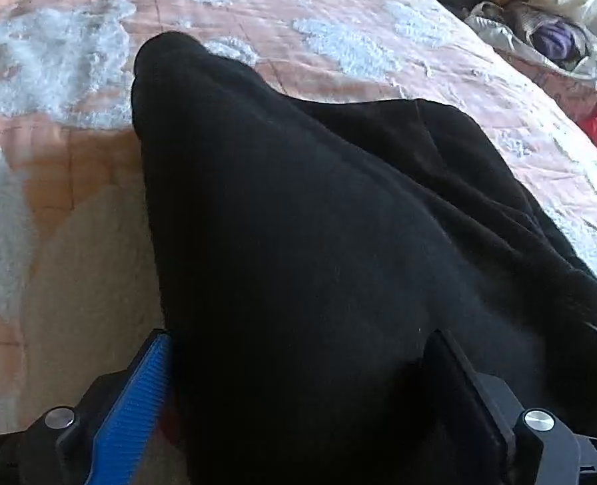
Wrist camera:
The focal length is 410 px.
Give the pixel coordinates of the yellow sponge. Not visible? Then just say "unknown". unknown
Estimate the camera's range to the black garment at <325, 278>. In centimetres, please. No need to be exact. Answer in a sentence. Not visible? Then just say "unknown". In this image, the depth of the black garment at <325, 278> is roughly 12 cm.
Work out how far the surface at <376, 393> is from the camera's viewpoint. In centimetres, please. No need to be exact. Answer in a sentence. The range from the camera to the surface at <376, 393> is 10 cm.
Is the camera more than 10 cm away from the surface at <98, 164>? Yes or no? yes
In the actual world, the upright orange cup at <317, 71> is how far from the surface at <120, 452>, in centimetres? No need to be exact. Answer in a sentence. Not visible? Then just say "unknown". unknown
